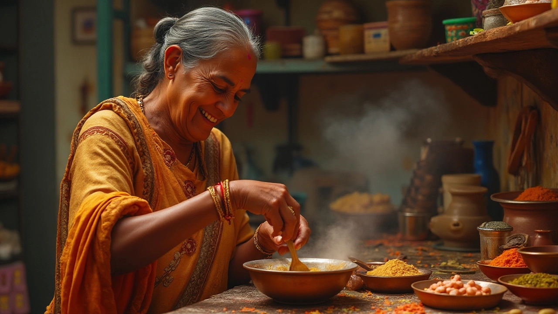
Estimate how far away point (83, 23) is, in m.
5.74
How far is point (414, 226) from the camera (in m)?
3.77
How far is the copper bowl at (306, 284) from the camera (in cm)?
181.8
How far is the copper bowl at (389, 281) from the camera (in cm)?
202.0
